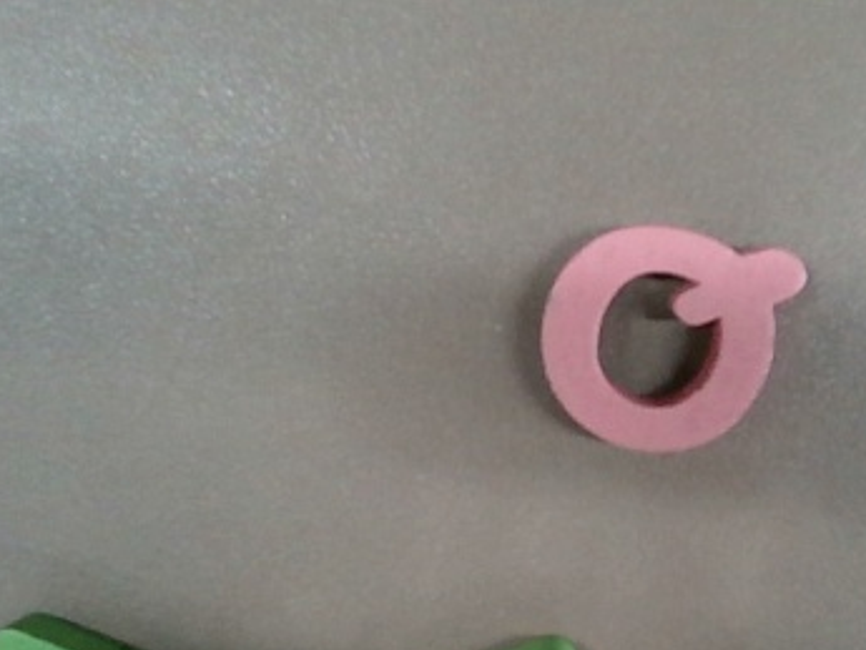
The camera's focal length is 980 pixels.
Prompt: Hey, how wide's the pink letter (inches)?
Response: Probably around 1.3in.

Prompt: Looking at this photo, what's the depth of the pink letter (inches)?
Response: Its depth is about 5.4in.

